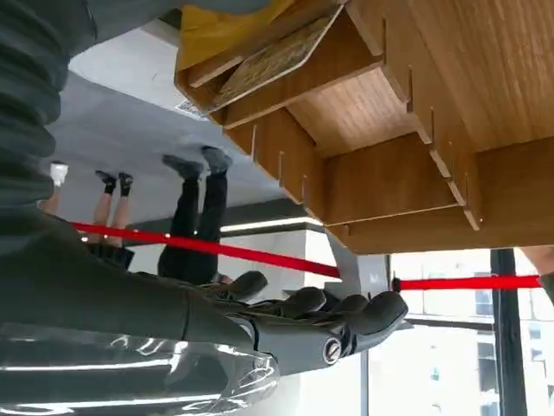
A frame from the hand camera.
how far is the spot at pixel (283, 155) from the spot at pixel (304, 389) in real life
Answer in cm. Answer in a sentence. Measured point to point, the spot at pixel (304, 389) and the spot at pixel (283, 155) are 350.0 centimeters apart.
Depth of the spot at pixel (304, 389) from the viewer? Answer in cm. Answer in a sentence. In this image, the depth of the spot at pixel (304, 389) is roughly 331.9 centimeters.
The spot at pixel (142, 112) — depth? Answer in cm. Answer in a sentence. The spot at pixel (142, 112) has a depth from the camera of 207.5 centimeters.
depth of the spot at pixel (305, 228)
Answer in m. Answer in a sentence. The distance from the camera to the spot at pixel (305, 228) is 3.470 meters.
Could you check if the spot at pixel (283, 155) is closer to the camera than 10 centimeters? No.
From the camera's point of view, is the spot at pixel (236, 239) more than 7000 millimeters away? No.
